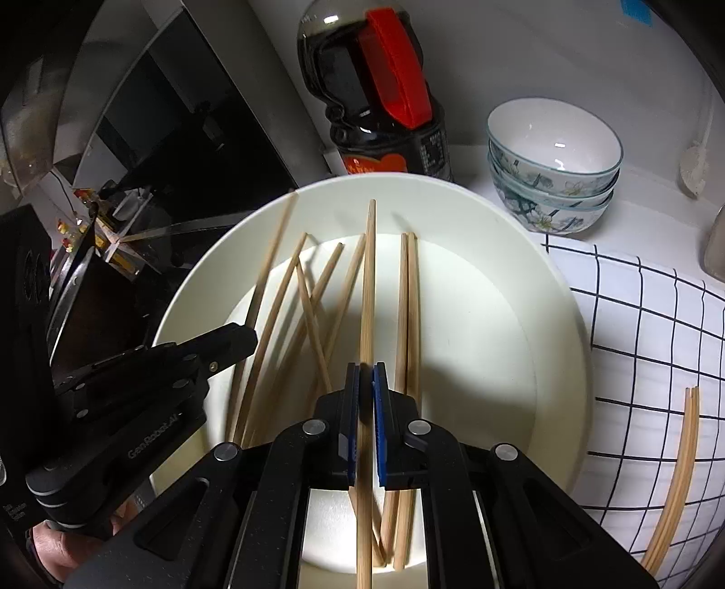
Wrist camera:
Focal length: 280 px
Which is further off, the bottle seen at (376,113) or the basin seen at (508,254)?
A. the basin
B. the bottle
B
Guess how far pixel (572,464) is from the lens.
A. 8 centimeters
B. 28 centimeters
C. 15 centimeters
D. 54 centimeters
A
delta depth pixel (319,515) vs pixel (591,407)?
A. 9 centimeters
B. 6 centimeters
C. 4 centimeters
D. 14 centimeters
B
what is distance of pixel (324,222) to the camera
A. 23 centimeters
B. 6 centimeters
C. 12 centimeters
A
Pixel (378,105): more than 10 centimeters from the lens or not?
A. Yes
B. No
A
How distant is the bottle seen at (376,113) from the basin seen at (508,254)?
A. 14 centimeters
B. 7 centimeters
A
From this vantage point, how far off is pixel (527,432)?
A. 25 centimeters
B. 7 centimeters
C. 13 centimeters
C
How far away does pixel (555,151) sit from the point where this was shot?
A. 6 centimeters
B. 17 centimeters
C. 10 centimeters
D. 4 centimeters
B
